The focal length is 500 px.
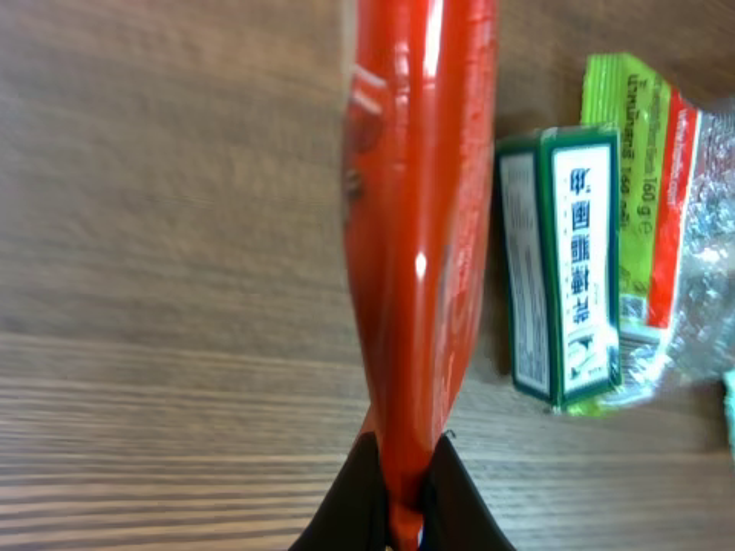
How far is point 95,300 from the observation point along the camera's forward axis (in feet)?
0.486

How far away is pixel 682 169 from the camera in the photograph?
0.514ft

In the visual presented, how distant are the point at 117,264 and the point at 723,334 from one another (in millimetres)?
220

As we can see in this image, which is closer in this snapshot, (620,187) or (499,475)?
(620,187)

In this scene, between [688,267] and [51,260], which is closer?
[51,260]

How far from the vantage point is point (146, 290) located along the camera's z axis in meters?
0.151

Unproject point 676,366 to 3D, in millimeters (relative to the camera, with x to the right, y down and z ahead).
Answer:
(127, 38, 194)

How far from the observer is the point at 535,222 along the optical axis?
0.522ft

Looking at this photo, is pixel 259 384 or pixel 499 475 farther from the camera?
pixel 499 475

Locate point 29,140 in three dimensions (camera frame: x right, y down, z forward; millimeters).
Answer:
(-88, -36, 136)

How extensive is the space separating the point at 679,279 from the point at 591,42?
0.306 ft

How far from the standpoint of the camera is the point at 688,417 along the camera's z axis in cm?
23.4

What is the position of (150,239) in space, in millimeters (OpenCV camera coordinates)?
(-63, -10, 149)

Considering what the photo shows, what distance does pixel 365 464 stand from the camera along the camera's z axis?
3.07 inches

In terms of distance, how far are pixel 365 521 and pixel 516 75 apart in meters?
0.157

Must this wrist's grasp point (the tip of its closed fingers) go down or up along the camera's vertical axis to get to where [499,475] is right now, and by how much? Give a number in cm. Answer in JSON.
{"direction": "down", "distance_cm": 4.9}

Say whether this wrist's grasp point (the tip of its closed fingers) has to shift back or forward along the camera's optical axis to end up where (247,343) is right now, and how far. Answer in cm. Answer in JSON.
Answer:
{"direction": "forward", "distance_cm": 6.8}

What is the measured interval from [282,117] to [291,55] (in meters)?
0.018

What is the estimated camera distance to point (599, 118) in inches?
6.54

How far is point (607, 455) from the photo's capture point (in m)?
0.222

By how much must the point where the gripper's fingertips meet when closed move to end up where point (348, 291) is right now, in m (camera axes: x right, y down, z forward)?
(-0.013, -0.029, 0.075)

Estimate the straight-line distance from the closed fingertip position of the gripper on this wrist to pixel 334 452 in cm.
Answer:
9.2

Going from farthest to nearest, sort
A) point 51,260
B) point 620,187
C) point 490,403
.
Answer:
1. point 490,403
2. point 620,187
3. point 51,260

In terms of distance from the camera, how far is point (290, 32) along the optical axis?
5.82 inches

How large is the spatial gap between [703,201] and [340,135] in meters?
0.124

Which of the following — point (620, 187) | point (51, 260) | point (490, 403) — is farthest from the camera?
point (490, 403)
